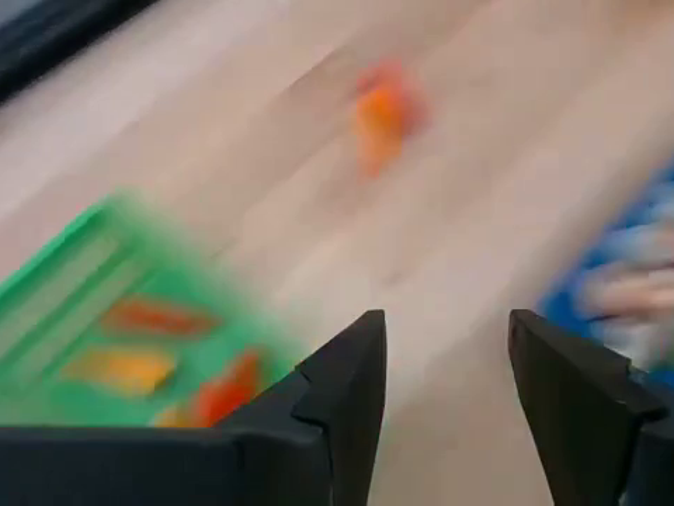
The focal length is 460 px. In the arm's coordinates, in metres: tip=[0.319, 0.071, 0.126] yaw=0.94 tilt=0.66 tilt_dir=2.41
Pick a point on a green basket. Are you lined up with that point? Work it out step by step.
Green basket: at (115, 255)
Spot straight below the gripper: (407, 371)
Error right in the picture ≈ -0.142 m
Error up in the picture ≈ 0.052 m
Picture right, in the arm's axes = (cos(yaw), sin(yaw)) = (cos(0.94), sin(0.94)) = (0.590, 0.808)
Picture up, in the arm's axes = (-sin(yaw), cos(yaw)) = (-0.808, 0.590)
Move = error right * picture right + error up * picture up = -0.142 * (0.590, 0.808) + 0.052 * (-0.808, 0.590) = (-0.126, -0.084) m
Goal = tip + move = (0.319, 0.071) + (-0.126, -0.084) = (0.193, -0.013) m
Distance to move = sqrt((-0.126)^2 + (-0.084)^2) = 0.151 m
Lined up (within 0.02 m)? 0.151 >= 0.02, so no
